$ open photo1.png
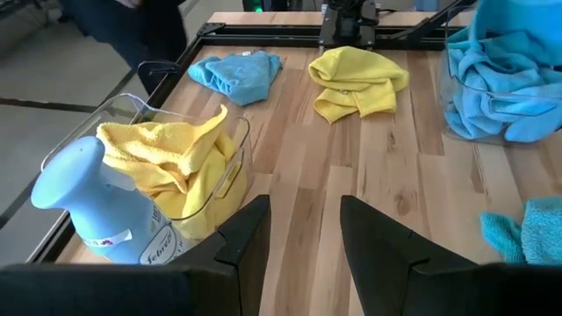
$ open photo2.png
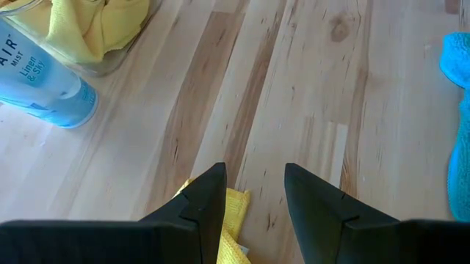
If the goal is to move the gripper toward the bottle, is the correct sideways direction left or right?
Left
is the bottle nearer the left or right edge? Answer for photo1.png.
Left
